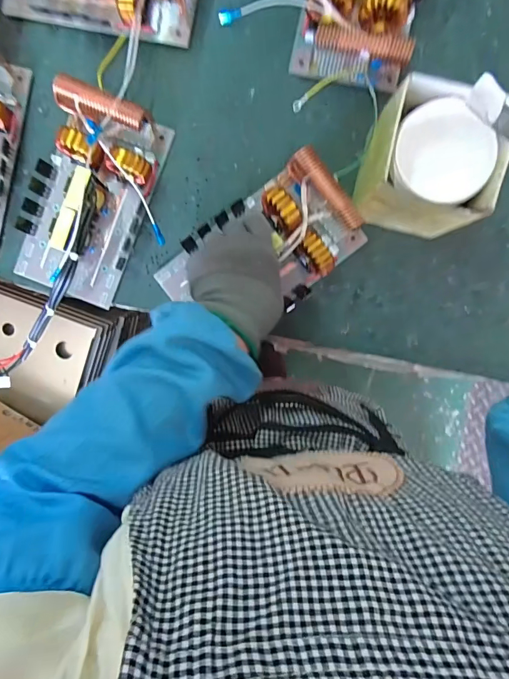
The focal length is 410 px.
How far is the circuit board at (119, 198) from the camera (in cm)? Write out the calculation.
Edge pixels: (115, 96), (50, 287)
Real span ≈ 23.2 cm
Apparent span = √((115 - 50)² + (287 - 96)²) = 202 px
Distance from the camera = focal length · real span / apparent span = 410 · 23.2 / 202 = 47.1 cm
